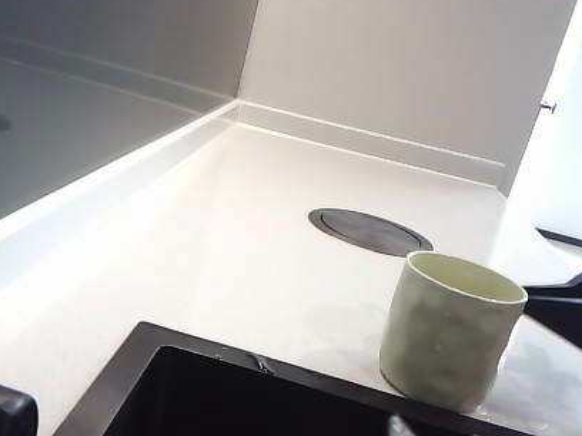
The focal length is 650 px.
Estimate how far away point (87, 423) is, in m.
0.366
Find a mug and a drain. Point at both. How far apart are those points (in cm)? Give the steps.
Mug: at (455, 309), depth ≈ 45.4 cm
Drain: at (383, 235), depth ≈ 86.3 cm
Difference across the image ≈ 4.8 cm
Depth difference = 86.3 - 45.4 = 40.9 cm
Distance = sqrt(difference across the image^2 + depth difference^2) = sqrt(4.8^2 + 40.9^2) = 41.2 cm
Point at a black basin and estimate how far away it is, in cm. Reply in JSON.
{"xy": [186, 435], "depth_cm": 47.0}
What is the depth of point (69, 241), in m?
0.609
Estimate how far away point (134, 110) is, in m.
0.766
